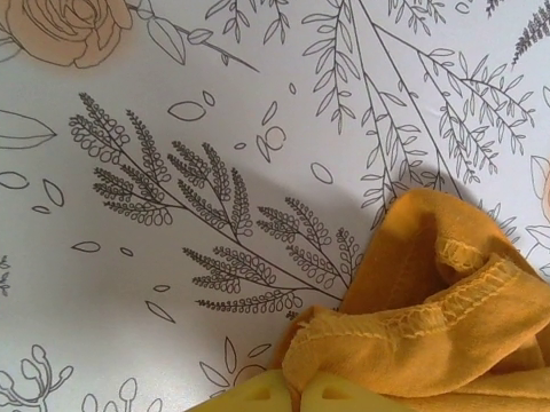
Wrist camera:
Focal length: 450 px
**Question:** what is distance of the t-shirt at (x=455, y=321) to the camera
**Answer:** 9.7 centimeters

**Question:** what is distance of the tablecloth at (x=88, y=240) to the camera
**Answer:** 10.6 centimeters

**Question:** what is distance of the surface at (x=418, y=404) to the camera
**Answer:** 9.7 centimeters

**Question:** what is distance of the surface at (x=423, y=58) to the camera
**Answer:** 13.3 centimeters

